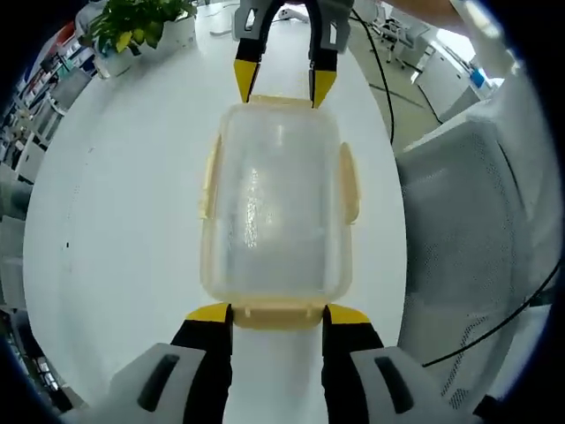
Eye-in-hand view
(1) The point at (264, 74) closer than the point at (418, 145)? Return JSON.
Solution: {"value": false}
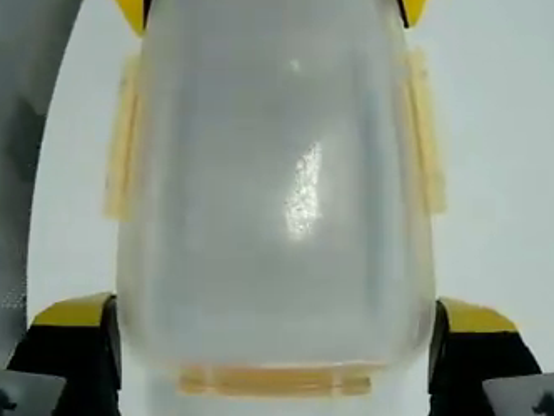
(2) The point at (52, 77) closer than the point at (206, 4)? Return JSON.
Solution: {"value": false}
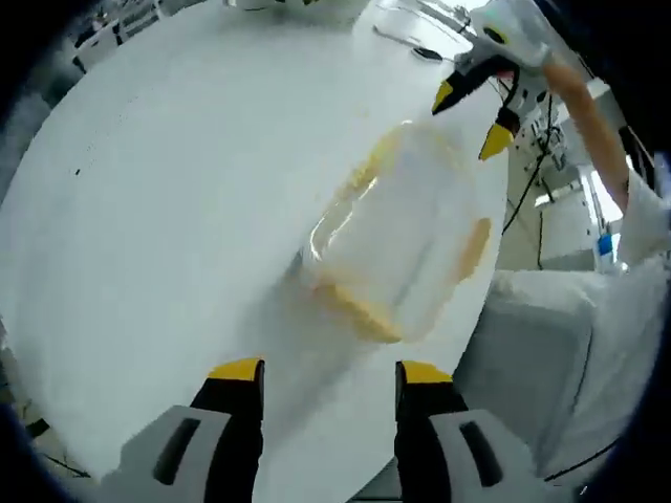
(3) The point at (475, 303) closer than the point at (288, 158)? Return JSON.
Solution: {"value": false}
